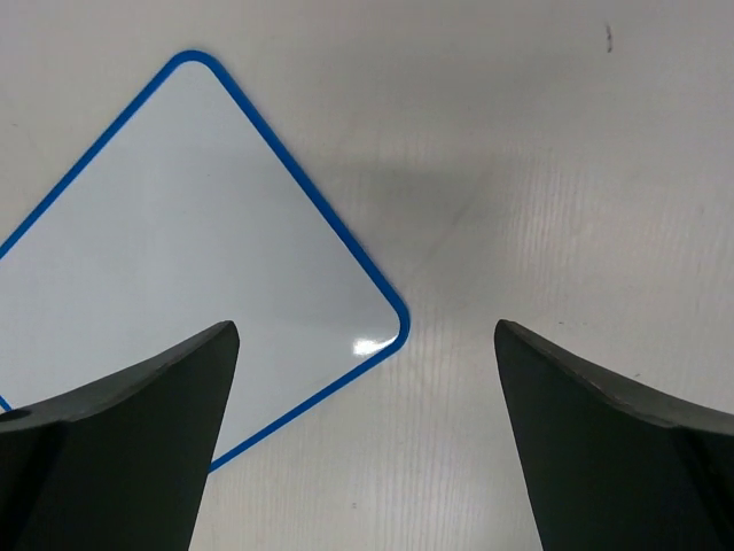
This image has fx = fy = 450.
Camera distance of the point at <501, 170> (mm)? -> 239 millimeters
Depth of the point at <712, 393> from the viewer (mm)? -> 243 millimeters
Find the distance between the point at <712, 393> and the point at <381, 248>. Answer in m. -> 0.199 meters
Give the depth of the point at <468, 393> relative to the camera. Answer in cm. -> 27.0 centimeters
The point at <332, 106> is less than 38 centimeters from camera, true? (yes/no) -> Yes
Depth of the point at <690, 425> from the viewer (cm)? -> 6.9 centimeters
